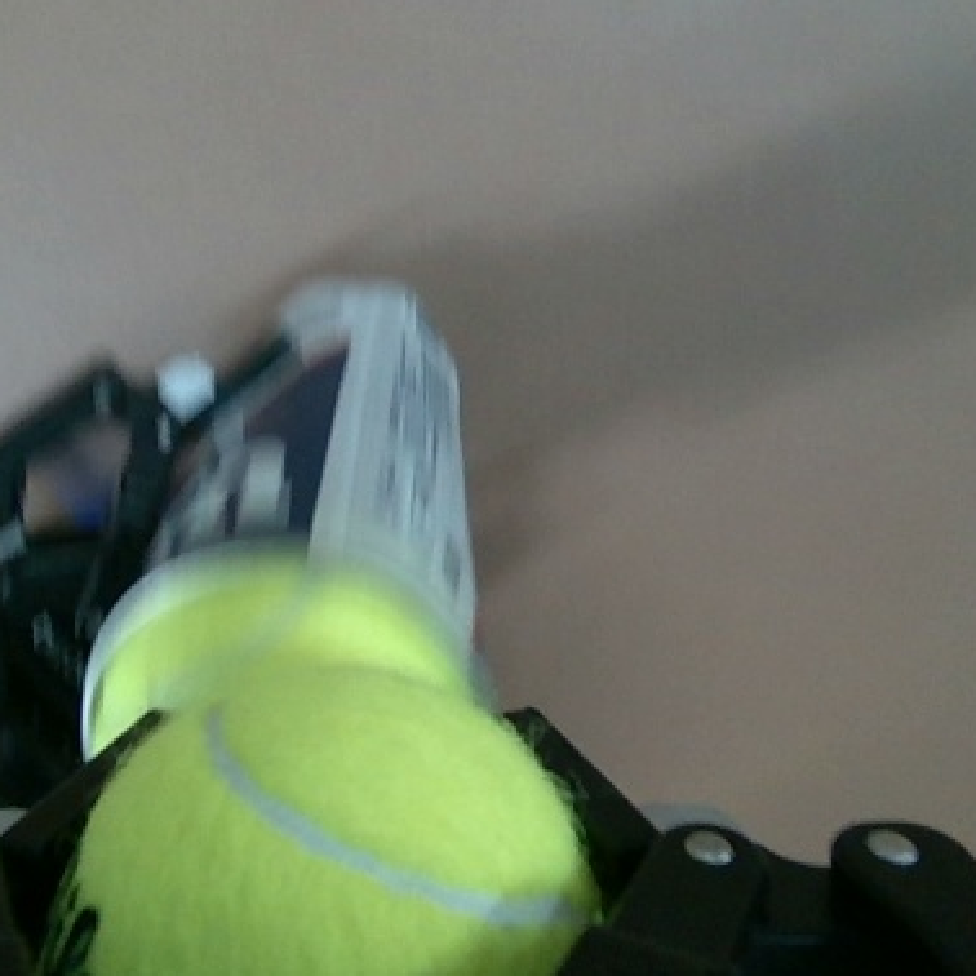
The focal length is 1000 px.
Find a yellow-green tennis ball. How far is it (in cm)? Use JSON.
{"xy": [329, 824], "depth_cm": 9.9}
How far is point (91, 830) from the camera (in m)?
0.108
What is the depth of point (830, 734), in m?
0.405
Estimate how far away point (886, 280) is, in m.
0.358
